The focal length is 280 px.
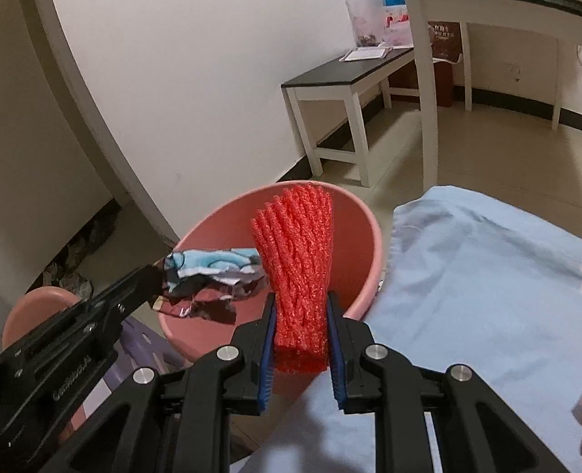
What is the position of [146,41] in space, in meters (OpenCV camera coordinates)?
(-0.405, -0.528, 0.548)

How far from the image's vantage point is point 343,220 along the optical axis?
0.921 feet

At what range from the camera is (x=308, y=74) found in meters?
0.996

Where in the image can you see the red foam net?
(298,258)

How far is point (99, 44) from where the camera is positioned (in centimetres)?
45.5

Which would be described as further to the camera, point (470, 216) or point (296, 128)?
point (296, 128)

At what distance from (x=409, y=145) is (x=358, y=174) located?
1.107 ft

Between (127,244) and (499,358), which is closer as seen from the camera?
(499,358)

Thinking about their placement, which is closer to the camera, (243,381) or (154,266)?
(243,381)

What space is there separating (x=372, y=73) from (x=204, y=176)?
2.301 feet

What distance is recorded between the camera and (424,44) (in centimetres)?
51.4

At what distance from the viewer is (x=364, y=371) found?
0.070 metres

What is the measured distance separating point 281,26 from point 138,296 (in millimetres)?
1115

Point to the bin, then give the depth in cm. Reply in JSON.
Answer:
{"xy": [363, 258], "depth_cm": 24.9}

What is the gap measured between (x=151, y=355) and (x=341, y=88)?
0.938 metres

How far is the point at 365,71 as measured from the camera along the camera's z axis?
0.839m

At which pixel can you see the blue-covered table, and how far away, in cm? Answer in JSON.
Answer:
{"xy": [485, 286], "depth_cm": 19.2}

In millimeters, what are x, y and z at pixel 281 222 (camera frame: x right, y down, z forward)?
(-5, -7, 137)

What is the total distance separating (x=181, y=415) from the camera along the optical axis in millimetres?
51

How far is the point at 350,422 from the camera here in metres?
0.158
